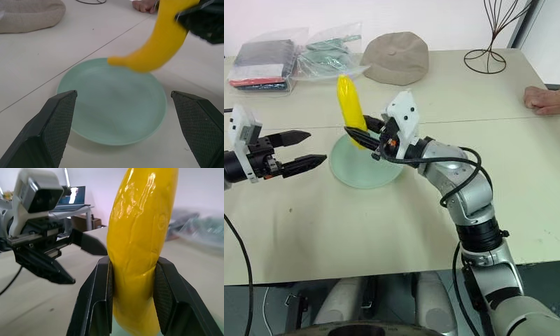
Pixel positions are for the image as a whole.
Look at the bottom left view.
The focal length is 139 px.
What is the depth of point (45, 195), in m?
0.16
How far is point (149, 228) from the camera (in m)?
0.07
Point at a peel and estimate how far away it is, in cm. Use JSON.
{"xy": [140, 234], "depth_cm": 6.6}
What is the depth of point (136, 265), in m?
0.07
